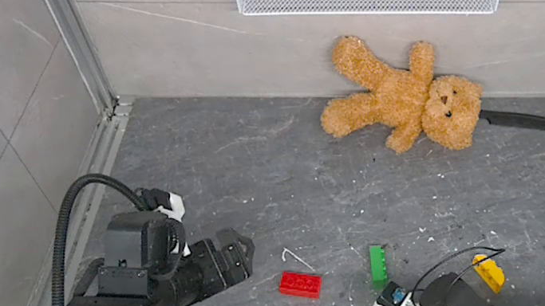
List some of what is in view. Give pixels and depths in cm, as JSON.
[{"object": "black comb", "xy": [520, 120], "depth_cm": 119.6}, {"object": "brown teddy bear", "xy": [412, 101], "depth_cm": 113.4}]
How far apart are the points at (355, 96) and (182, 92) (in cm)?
39.2
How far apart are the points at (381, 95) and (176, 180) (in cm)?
42.5
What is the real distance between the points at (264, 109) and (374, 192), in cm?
31.0
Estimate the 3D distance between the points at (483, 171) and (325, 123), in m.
0.317
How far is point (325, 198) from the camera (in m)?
1.079
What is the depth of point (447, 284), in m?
0.717
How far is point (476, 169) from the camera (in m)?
1.117
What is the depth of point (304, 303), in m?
0.945
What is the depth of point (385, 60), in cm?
116.8
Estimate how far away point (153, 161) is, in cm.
113.7
